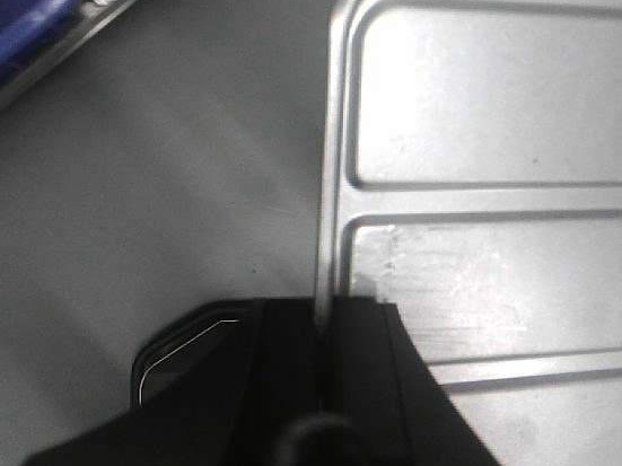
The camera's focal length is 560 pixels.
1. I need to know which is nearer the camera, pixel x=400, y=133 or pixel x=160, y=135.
Pixel x=400, y=133
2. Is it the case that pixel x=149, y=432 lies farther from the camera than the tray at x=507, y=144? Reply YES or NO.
NO
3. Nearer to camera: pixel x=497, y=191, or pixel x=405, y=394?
Pixel x=405, y=394
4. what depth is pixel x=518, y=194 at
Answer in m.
0.136 meters
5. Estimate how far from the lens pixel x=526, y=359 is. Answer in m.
0.149 meters
